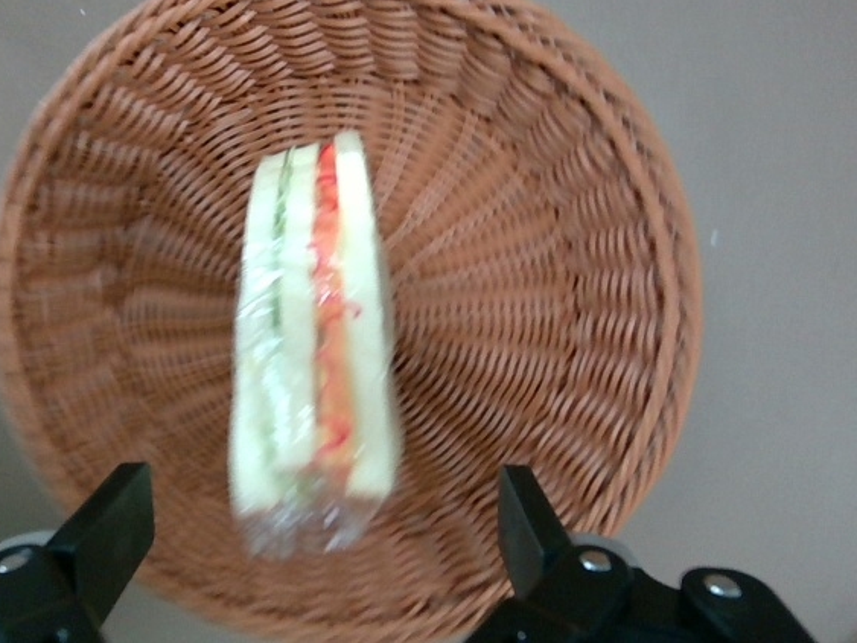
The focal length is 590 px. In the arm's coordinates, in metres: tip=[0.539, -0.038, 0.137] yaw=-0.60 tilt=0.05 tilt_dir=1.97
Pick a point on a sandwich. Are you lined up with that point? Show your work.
Sandwich: at (312, 390)
Where the gripper would land: (334, 457)
Error right in the picture ≈ -0.008 m
Error up in the picture ≈ 0.017 m
Picture right, in the arm's axes = (cos(yaw), sin(yaw)) = (cos(-0.60), sin(-0.60)) = (0.825, -0.565)
Picture up, in the arm's axes = (-sin(yaw), cos(yaw)) = (0.565, 0.825)
Move = error right · picture right + error up · picture up = -0.008 · (0.825, -0.565) + 0.017 · (0.565, 0.825) = (0.003, 0.019) m
Goal = tip + move = (0.539, -0.038) + (0.003, 0.019) = (0.542, -0.019) m
Distance to move = √(0.003² + 0.019²) = 0.019 m
Lined up (within 0.02 m)? 0.019 < 0.02, so yes
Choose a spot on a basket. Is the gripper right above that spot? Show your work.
Basket: at (568, 218)
Where the gripper would land: (334, 457)
Error right in the picture ≈ 0.097 m
Error up in the picture ≈ 0.066 m
Picture right, in the arm's axes = (cos(yaw), sin(yaw)) = (cos(-0.60), sin(-0.60)) = (0.825, -0.565)
Picture up, in the arm's axes = (-sin(yaw), cos(yaw)) = (0.565, 0.825)
Move = error right · picture right + error up · picture up = 0.097 · (0.825, -0.565) + 0.066 · (0.565, 0.825) = (0.117, 0.000) m
Goal = tip + move = (0.539, -0.038) + (0.117, 0.000) = (0.656, -0.038) m
Distance to move = √(0.117² + 0.000²) = 0.117 m
Lined up (within 0.02 m)? 0.117 ≥ 0.02, so no
